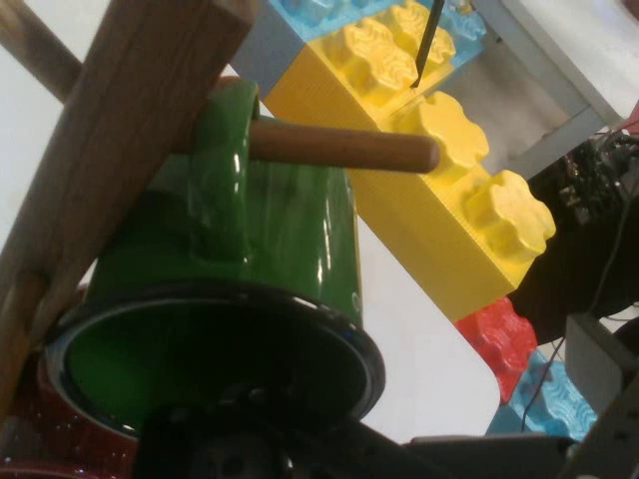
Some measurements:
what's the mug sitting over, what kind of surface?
a white tabletop
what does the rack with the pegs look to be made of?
wood
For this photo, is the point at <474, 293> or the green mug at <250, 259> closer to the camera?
The green mug at <250, 259>, I think.
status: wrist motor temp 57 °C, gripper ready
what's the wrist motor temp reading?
57 °C
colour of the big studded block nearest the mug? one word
yellow
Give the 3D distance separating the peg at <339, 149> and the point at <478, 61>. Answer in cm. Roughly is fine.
approx 231 cm
